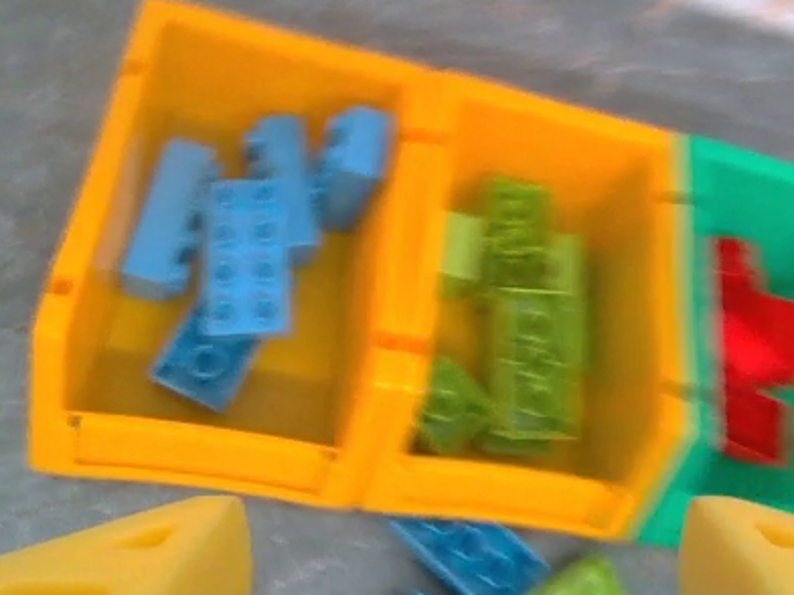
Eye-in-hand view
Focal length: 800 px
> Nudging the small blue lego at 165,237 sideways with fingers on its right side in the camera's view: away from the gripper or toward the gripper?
away from the gripper
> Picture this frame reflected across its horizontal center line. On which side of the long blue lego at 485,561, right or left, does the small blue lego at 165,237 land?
left
